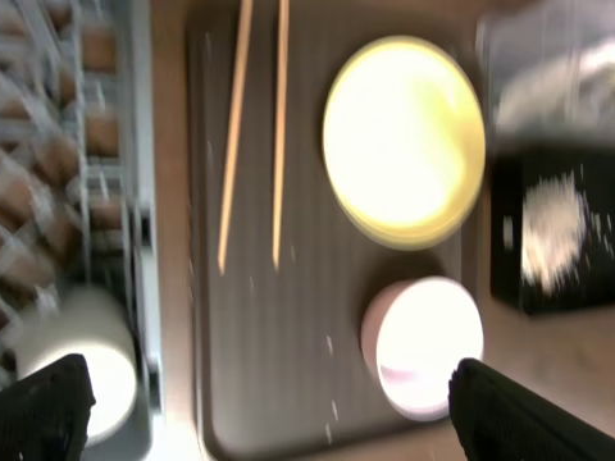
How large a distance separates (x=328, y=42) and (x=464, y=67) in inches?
6.17

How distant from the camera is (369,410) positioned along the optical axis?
41.9 cm

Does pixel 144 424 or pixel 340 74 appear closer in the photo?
pixel 144 424

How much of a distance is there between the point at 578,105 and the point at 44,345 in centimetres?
56.1

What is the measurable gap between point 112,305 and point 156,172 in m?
0.107

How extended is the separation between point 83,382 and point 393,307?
32.2 centimetres

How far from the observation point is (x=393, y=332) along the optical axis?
1.378 feet

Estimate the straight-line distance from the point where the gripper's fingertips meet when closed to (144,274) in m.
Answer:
0.158

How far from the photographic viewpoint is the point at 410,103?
1.380 ft

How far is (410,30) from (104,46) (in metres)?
0.285

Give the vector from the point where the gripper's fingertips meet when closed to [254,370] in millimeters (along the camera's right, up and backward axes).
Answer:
(-38, -90, -268)

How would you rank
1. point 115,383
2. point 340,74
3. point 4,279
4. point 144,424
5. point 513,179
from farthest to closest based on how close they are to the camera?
point 513,179, point 340,74, point 4,279, point 144,424, point 115,383

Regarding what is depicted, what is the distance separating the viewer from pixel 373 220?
40.6cm

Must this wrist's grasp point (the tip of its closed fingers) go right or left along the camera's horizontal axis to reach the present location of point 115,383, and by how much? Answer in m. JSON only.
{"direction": "left", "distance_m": 0.097}

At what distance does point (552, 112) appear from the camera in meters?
0.473

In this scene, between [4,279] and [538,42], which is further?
[538,42]

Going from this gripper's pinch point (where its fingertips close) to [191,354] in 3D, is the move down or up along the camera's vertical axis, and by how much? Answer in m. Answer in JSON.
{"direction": "down", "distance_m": 0.069}

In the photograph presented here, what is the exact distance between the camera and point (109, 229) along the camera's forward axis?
299 mm

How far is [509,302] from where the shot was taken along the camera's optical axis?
1.532 ft

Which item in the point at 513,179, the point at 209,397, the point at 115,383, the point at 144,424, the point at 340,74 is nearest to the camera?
the point at 115,383

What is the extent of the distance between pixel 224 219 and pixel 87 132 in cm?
12.3

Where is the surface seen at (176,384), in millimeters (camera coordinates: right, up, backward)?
(-109, -127, -334)

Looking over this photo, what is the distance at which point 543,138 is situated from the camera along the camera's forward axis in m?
0.486

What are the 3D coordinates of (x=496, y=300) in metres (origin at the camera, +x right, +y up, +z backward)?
(0.209, -0.078, -0.481)

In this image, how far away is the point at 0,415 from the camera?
2.42 inches

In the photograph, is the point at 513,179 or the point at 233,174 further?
the point at 513,179

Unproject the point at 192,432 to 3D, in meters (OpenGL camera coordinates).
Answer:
(-0.098, -0.171, -0.344)
